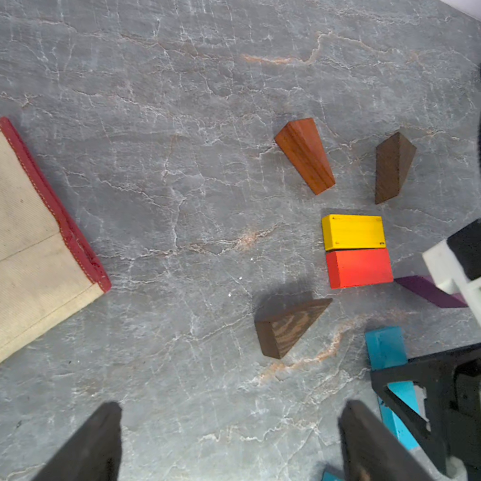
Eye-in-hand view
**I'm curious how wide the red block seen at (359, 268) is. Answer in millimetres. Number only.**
30

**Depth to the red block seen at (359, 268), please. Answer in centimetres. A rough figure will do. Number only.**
29

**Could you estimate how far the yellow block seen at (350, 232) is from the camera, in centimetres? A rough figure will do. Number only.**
29

